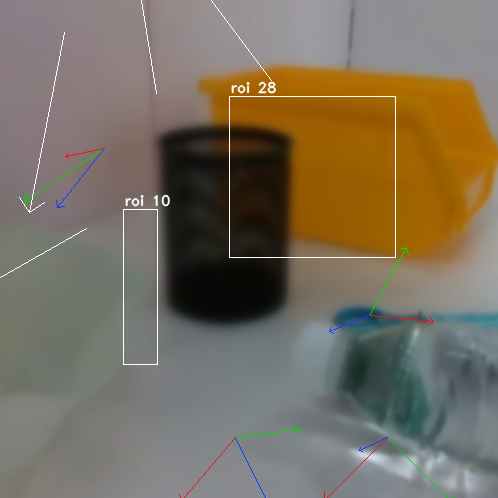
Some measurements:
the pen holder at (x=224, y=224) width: 7.6cm.
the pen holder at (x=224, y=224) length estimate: 13.0cm.
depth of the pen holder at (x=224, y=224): 36.1cm.
